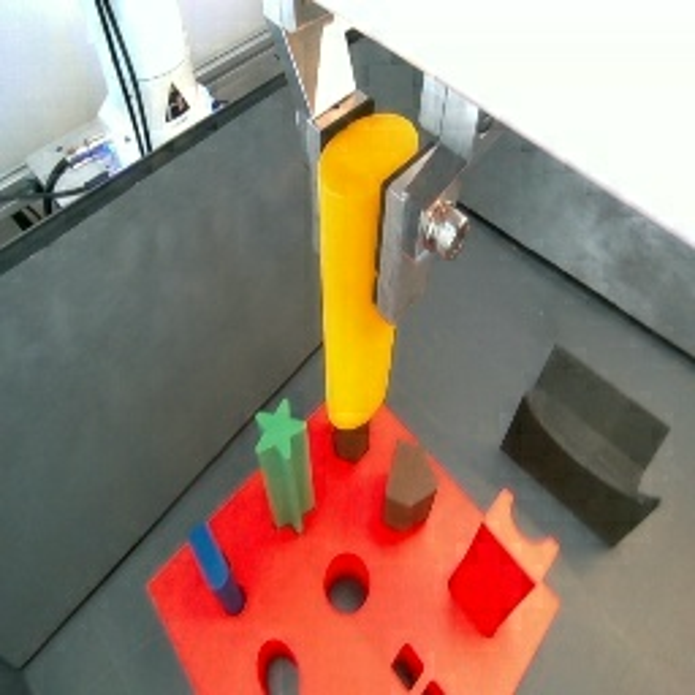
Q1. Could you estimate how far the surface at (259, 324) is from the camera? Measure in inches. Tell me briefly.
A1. Approximately 18.2 inches.

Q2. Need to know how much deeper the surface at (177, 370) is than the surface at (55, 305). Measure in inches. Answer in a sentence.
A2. The surface at (177, 370) is 2.2 inches farther back.

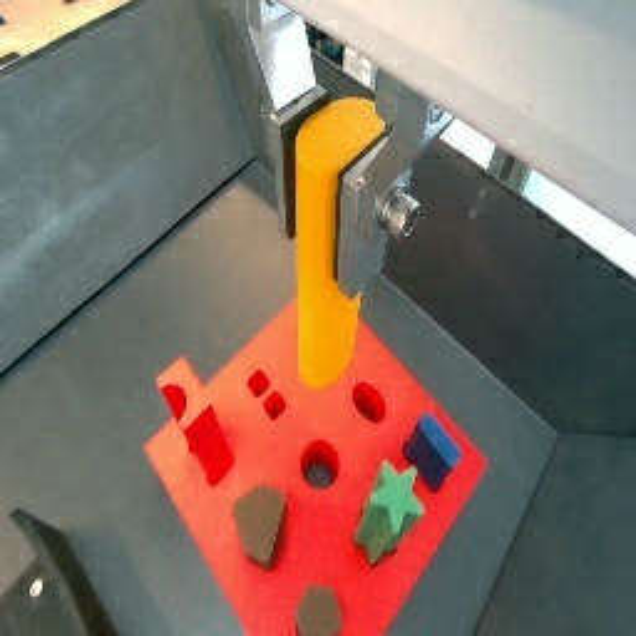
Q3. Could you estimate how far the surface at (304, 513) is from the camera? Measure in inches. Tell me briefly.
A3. Approximately 13.4 inches.

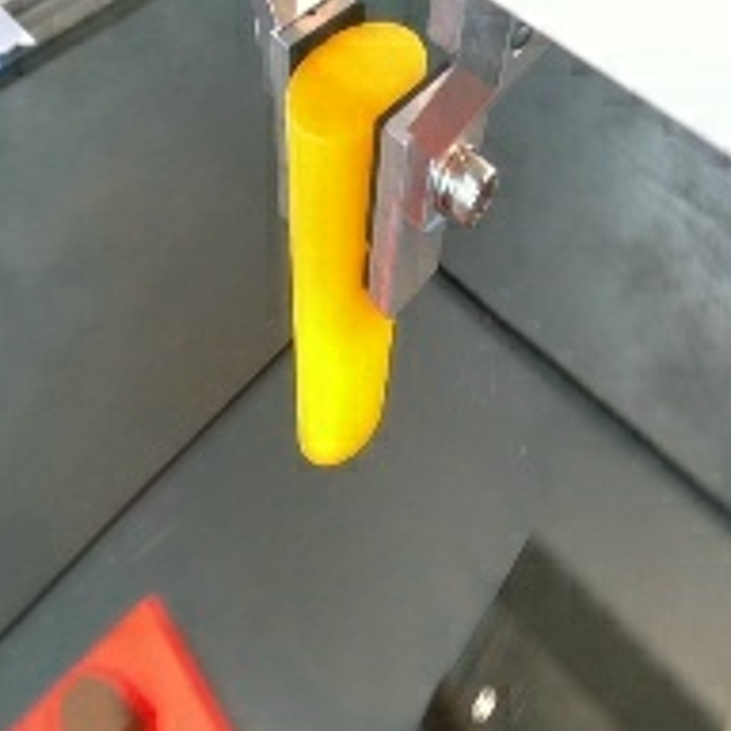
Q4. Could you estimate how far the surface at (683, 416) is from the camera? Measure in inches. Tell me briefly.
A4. Approximately 17.0 inches.

